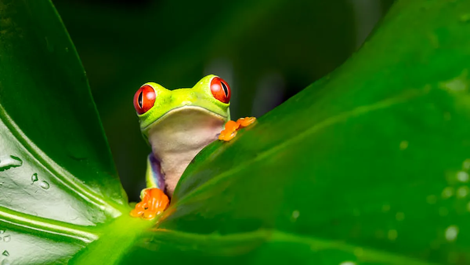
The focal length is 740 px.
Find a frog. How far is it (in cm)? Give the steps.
Pixel: (179, 134)
Opposite edges: (132, 216), (213, 74)
Size in pixels = sqrt((213 - 132)**2 + (216 - 74)**2) = 163 px
True size ~ 3.4 cm
Distance from the camera = focal length * true size / size in pixels = 740 * 3.4 / 163 = 15.4 cm
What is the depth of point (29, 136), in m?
0.134
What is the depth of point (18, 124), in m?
0.134
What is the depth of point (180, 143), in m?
0.155
